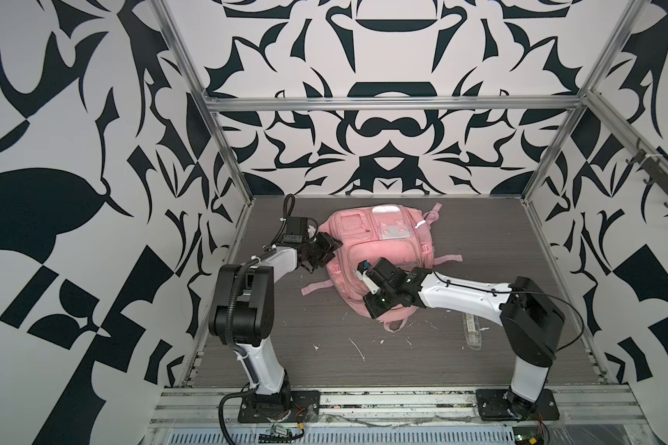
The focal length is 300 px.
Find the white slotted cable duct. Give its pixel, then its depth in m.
(246, 438), 0.713 m
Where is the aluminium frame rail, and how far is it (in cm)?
(182, 407), 76.6 cm
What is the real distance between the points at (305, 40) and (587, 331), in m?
1.225
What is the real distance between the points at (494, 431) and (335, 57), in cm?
109.0
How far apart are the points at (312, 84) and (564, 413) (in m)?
1.147
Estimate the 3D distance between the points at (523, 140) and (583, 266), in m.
0.486
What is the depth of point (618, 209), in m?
0.824
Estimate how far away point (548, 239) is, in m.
1.171
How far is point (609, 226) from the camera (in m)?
0.852
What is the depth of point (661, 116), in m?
0.711
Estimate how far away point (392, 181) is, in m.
1.238
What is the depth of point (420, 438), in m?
0.716
